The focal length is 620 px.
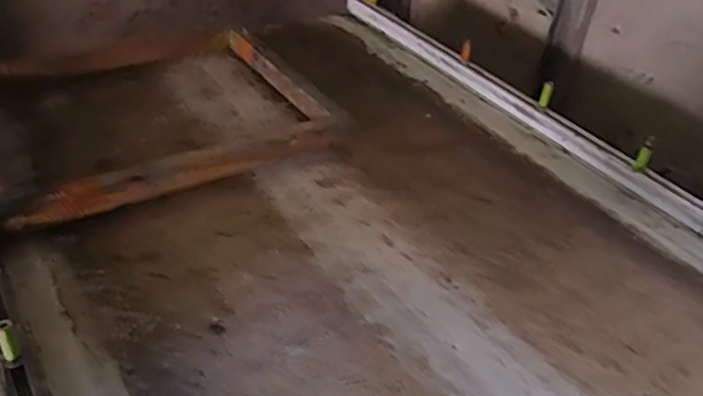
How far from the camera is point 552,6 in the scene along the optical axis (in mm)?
1470

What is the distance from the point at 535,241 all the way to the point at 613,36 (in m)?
0.762

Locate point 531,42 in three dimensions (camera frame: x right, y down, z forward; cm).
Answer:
(44.6, -38.4, 154.9)

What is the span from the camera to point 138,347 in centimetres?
62.5

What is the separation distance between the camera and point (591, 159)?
97.1 cm

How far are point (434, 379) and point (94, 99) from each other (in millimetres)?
704

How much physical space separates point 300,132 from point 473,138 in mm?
293

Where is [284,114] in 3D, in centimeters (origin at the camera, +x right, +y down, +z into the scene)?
(-11.4, -14.3, 104.8)

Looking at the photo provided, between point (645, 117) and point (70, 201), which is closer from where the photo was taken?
point (70, 201)

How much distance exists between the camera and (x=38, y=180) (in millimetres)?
794

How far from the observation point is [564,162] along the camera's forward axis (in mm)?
973

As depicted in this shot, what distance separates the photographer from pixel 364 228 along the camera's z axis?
0.806 metres

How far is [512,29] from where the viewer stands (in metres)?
1.587

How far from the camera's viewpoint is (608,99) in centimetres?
141.7

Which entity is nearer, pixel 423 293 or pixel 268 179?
pixel 423 293

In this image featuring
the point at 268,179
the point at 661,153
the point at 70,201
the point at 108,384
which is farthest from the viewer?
the point at 661,153

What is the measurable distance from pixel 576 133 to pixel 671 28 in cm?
44.6

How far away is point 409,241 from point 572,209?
0.829 ft

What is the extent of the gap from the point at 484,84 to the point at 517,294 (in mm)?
523

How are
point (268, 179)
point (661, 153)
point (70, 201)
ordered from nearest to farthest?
point (70, 201) → point (268, 179) → point (661, 153)

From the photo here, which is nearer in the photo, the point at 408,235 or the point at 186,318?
the point at 186,318

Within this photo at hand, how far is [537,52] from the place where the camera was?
1533mm

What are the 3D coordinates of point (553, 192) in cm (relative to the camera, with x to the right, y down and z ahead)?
(29.0, -0.8, 90.4)
